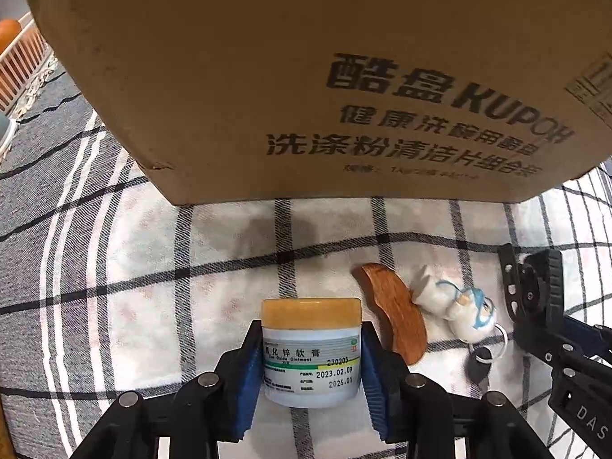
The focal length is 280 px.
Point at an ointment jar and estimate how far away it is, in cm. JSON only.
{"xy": [311, 354], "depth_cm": 9.0}
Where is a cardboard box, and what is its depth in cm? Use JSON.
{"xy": [315, 80], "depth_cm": 5.7}
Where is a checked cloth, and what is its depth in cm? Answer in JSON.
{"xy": [135, 291], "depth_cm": 12.1}
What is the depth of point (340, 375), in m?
0.091
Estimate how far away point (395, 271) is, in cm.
13.9
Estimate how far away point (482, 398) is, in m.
0.066
